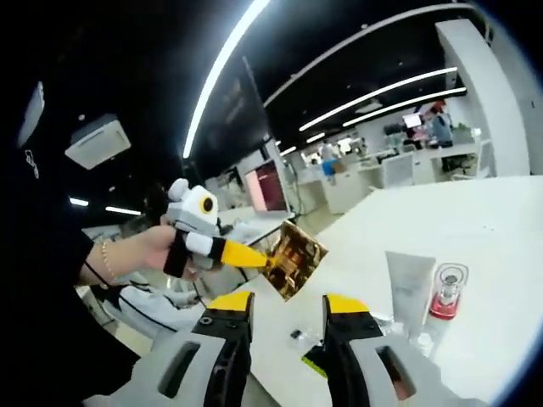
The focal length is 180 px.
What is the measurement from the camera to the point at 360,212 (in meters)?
0.846

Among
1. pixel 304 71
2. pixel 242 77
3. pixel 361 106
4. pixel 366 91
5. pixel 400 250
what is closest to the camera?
pixel 400 250

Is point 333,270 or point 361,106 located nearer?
point 333,270

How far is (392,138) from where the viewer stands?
3755mm

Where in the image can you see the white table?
(484, 212)

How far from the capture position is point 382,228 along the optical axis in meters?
0.594

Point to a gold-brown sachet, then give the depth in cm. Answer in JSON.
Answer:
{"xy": [293, 259], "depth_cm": 16.5}

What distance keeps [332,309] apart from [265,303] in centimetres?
41.9

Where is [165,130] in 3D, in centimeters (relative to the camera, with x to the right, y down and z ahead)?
(-220.5, -151.7, 258.5)

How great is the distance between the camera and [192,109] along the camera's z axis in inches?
96.41

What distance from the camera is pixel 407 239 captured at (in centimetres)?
45.1

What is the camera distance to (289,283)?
16.0cm

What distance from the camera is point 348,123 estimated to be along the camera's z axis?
463.7 cm

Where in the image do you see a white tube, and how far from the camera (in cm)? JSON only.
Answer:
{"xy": [408, 281], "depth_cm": 14.4}

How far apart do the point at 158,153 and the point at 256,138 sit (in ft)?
12.763

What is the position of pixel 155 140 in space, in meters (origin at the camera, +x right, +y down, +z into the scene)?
(-2.512, -1.398, 2.695)

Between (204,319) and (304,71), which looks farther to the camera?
(304,71)

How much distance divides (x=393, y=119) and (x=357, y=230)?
4.951 metres

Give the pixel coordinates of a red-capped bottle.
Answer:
(443,297)

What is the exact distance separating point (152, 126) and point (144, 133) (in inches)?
8.97

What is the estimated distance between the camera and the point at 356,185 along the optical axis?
2.584 meters
